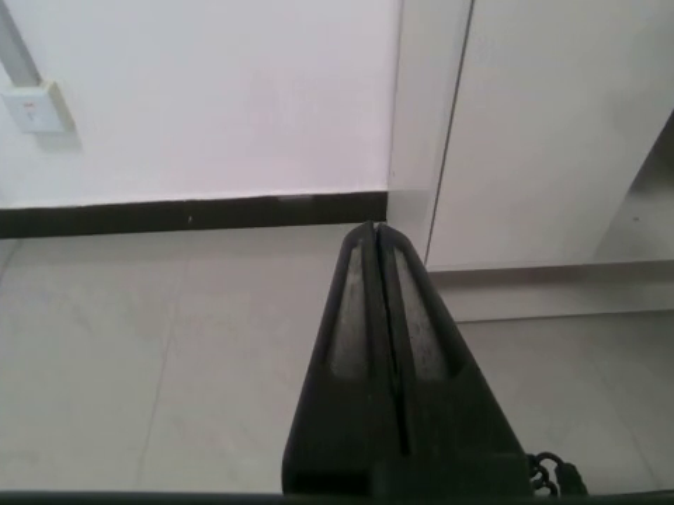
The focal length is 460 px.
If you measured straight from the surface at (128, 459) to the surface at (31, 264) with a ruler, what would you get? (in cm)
37.9cm

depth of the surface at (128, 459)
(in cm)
52.9cm

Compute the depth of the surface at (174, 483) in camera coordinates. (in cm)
50.9cm

